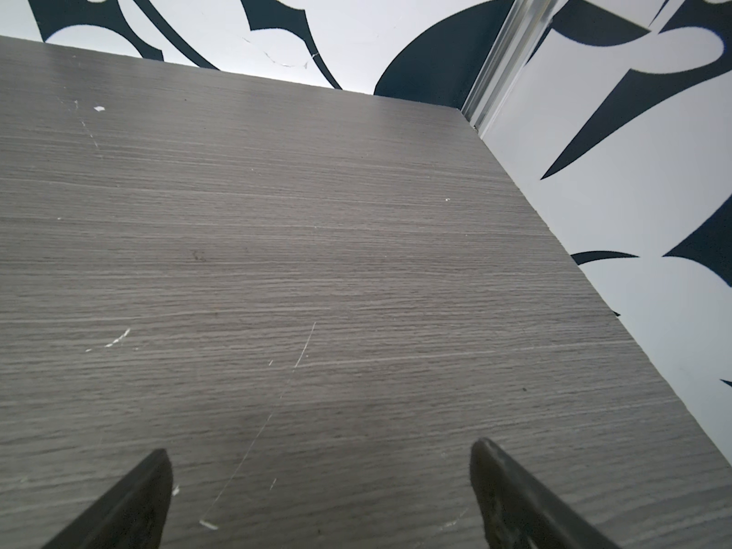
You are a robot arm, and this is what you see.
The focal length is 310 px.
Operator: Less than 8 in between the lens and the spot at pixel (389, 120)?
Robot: no
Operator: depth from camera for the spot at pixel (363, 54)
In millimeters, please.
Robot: Measured from the camera, the spot at pixel (363, 54) is 373 mm away.
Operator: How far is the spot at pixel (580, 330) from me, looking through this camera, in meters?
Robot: The spot at pixel (580, 330) is at a depth of 0.238 m.
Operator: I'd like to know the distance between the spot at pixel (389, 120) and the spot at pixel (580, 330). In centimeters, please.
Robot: The Euclidean distance from the spot at pixel (389, 120) to the spot at pixel (580, 330) measures 27.0 cm.
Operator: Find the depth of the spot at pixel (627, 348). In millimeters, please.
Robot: The depth of the spot at pixel (627, 348) is 240 mm.
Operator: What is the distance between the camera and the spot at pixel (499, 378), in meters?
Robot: Relative to the camera, the spot at pixel (499, 378) sits at a depth of 0.191 m.
